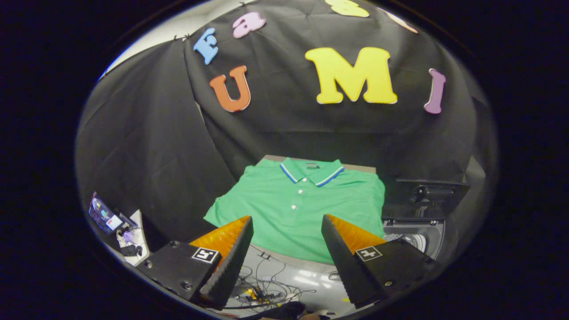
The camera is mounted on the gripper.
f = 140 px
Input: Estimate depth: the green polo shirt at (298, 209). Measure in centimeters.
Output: 28.7
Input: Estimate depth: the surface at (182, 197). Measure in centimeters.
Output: 71.8
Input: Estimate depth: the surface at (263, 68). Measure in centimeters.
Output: 52.1
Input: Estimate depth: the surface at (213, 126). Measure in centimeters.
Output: 86.5
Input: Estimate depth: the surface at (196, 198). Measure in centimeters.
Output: 82.4
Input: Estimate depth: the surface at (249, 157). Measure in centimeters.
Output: 99.1
